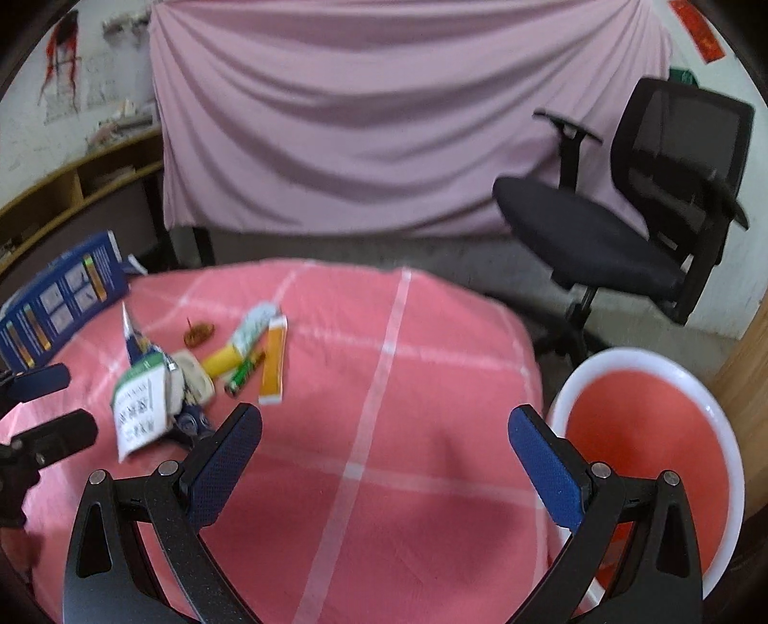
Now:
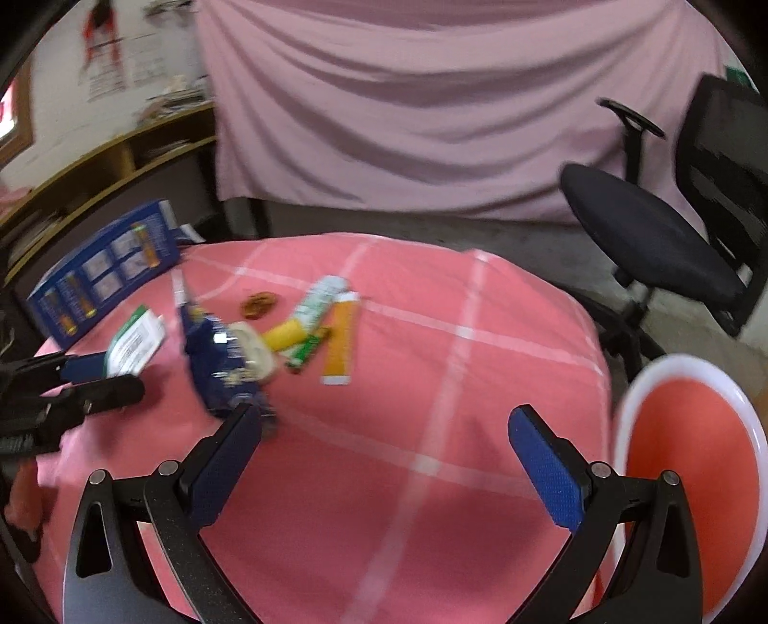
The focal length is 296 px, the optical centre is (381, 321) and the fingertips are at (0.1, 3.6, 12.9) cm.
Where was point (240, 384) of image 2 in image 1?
[184, 408]
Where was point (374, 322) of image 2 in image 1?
[304, 344]
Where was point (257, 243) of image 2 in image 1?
[197, 273]
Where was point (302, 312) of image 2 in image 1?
[238, 338]
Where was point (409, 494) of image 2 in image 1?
[342, 498]
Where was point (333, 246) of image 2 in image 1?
[266, 273]
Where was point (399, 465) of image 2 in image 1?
[330, 473]
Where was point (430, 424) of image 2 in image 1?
[358, 433]
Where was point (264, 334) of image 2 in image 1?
[204, 360]
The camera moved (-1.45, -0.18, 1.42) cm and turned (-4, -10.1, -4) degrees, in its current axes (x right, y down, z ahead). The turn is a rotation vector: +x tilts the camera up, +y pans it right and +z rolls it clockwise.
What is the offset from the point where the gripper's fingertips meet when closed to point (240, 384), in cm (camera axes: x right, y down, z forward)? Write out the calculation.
Match in image 1: (184, 408)
Lens distortion: too large to triangulate
Estimated depth ≈ 13.4 cm
Right of the camera ≈ -7.1 cm
Down from the camera ≈ 3.2 cm
Offset = (right, down, depth) - fingertips = (-7.1, 3.2, 13.4) - (0.1, 3.6, 12.9) = (-7.2, -0.4, 0.5) cm
Between the fingers? no
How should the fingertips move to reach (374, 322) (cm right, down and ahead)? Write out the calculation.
Match in image 1: (304, 344)
Lens distortion: too large to triangulate
Estimated depth ≈ 20.4 cm
Right of the camera = (x - centre x) * depth / focal length = (374 - 381) * 20.4 / 296 = -0.5 cm
Down from the camera = (y - centre y) * depth / focal length = (322 - 321) * 20.4 / 296 = 0.1 cm
Offset = (right, down, depth) - fingertips = (-0.5, 0.1, 20.4) - (0.1, 3.6, 12.9) = (-0.6, -3.5, 7.5) cm
Between the fingers? no
